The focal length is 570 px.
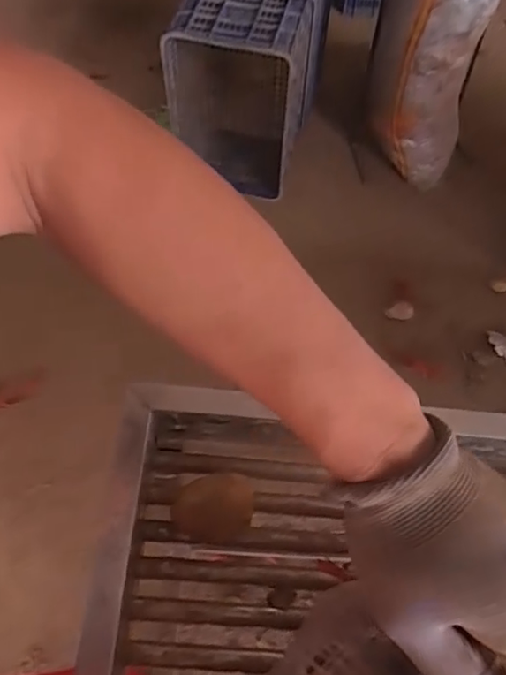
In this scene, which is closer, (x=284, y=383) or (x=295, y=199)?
(x=284, y=383)

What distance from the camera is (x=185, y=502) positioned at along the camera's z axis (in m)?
0.466

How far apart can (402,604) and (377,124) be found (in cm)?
175.6

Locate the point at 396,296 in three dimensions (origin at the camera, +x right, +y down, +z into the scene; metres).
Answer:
(0.425, -0.121, 1.657)

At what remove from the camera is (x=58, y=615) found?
4.147 ft

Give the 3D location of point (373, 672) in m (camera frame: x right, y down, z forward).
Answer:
(0.064, 0.179, 0.298)

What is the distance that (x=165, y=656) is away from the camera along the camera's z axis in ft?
1.435

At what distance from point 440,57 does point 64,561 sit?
5.386 feet

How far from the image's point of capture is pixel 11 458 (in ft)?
4.543

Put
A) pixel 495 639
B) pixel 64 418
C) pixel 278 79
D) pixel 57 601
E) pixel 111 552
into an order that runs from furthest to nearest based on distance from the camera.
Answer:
1. pixel 278 79
2. pixel 64 418
3. pixel 57 601
4. pixel 111 552
5. pixel 495 639

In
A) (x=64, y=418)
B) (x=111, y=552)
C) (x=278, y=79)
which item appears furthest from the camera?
(x=278, y=79)

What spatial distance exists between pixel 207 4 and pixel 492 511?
1701mm

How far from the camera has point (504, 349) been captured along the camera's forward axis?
156.4cm

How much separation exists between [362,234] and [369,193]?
19.5 centimetres

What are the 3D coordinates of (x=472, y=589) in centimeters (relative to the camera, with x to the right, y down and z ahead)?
(9.5, 10.8, 23.9)

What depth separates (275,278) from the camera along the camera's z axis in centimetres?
27.2

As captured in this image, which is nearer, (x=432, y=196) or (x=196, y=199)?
(x=196, y=199)

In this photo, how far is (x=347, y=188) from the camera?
1.886 m

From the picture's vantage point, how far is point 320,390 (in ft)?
0.878

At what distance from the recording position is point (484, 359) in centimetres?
157.7

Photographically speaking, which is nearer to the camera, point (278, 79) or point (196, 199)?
point (196, 199)

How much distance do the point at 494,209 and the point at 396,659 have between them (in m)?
1.878

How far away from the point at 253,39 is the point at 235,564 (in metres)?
1.400
